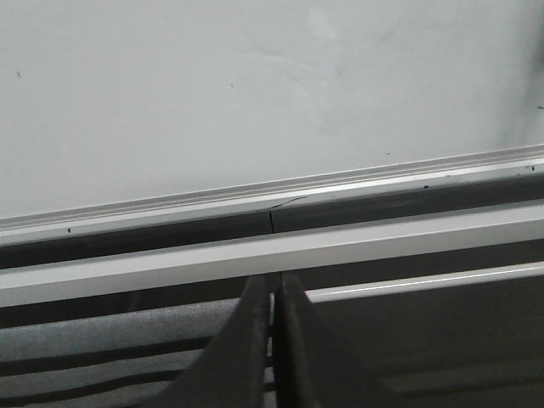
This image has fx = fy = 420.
More than 10 cm between the camera and the rail located at (256, 194)?
=> Yes
Judging from the image, how far is the spot at pixel (214, 144) from the rail located at (256, 194)?
=> 4.1 cm
Compute the depth of the spot at pixel (374, 74) in camera coordinates.
=> 20.7 cm
Distance from the spot at pixel (301, 124) to the spot at pixel (254, 36)?
=> 5.1 cm
Where along the depth axis is the spot at pixel (364, 140), counting from the camera?
=> 22.8 cm
What's the range from the camera to the spot at pixel (199, 329)?
=> 31.1 cm
Report the point-to-point distance between the spot at pixel (99, 365) and the spot at pixel (374, 74).
=> 29.2 cm
